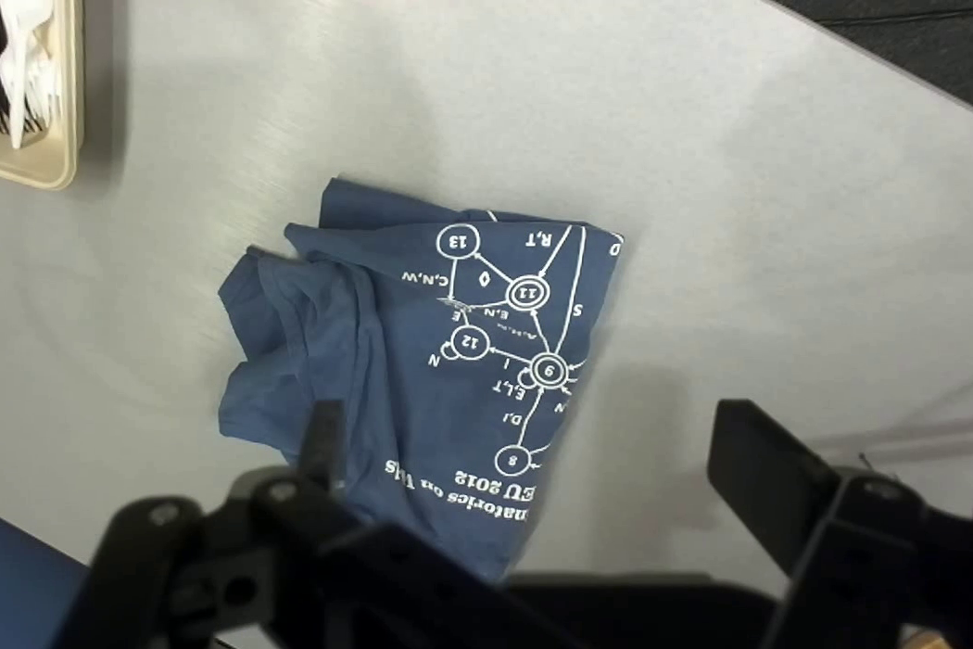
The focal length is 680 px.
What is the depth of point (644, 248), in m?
0.462
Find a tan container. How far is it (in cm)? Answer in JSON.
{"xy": [39, 165], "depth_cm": 51.3}
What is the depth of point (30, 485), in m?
0.728
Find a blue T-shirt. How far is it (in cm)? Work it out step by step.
Position in the image: (425, 316)
Edge pixels: (223, 286), (564, 410)
Size in pixels = sqrt((564 - 223)^2 + (410 - 286)^2) = 363 px
Actual size: about 27.9 cm
Distance = focal length * actual size / size in pixels = 680 * 27.9 / 363 = 52.3 cm
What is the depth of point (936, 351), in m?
0.445
